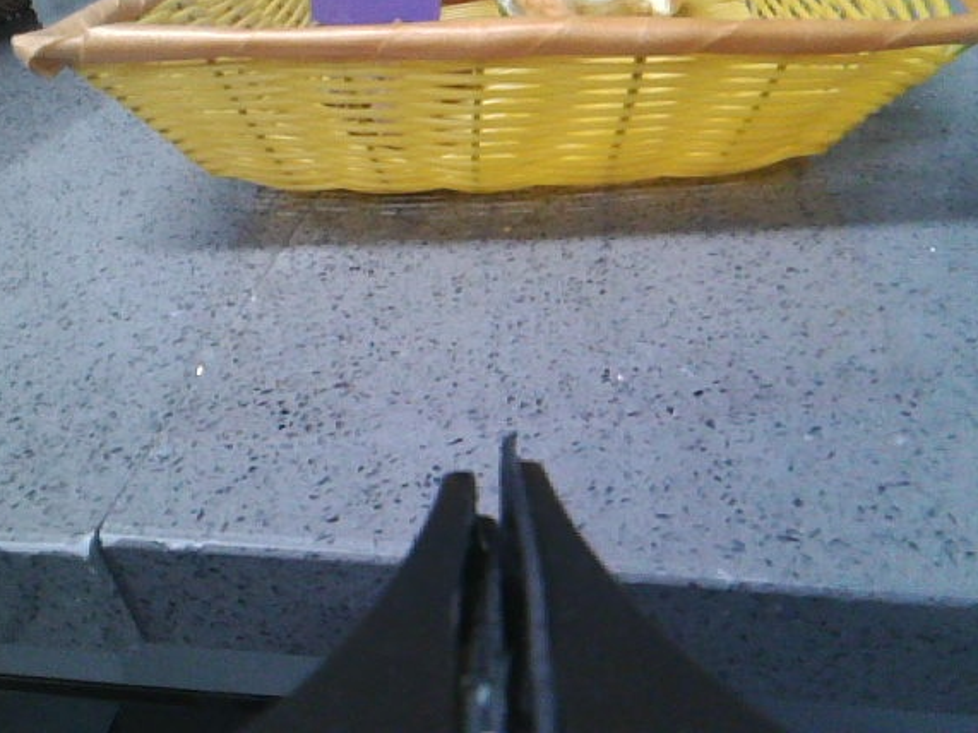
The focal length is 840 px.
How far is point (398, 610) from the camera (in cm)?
7.9
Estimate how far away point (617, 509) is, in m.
0.18
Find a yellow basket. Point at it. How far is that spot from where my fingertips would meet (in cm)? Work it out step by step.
Where the fingertips would meet: at (501, 533), depth ~ 11.7 cm
Yellow basket: at (379, 91), depth ~ 24.6 cm
Forward = object depth - fingertip depth = 24.6 - 11.7 = 12.9 cm
Right of the fingertips ~ -3.2 cm
Down from the fingertips ~ -9.3 cm
Straight-line distance = sqrt(forward**2 + right**2 + down**2) = sqrt(12.9**2 + (-3.2)**2 + (-9.3)**2) = 16.2 cm
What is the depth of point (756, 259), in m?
0.26
